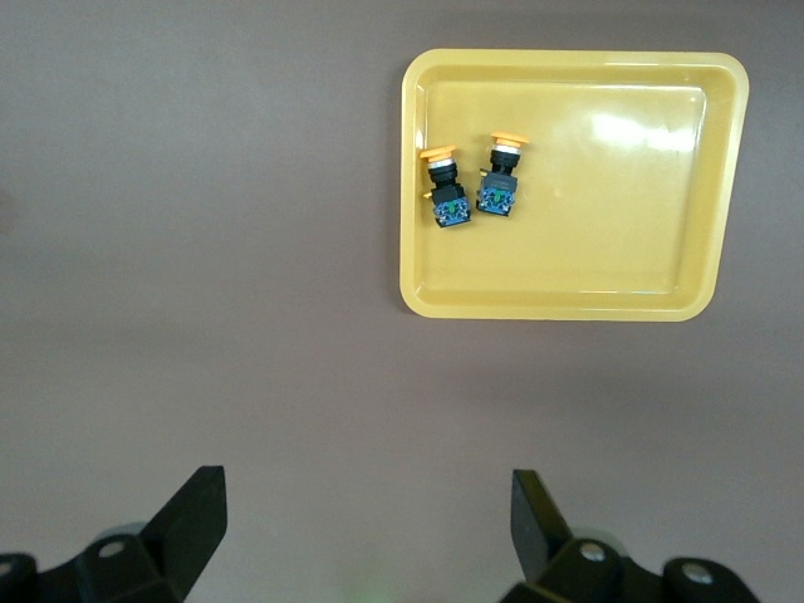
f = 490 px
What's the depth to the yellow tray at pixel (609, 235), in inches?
It's roughly 20.7 in from the lens.
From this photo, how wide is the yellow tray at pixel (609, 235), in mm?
Close to 333 mm.
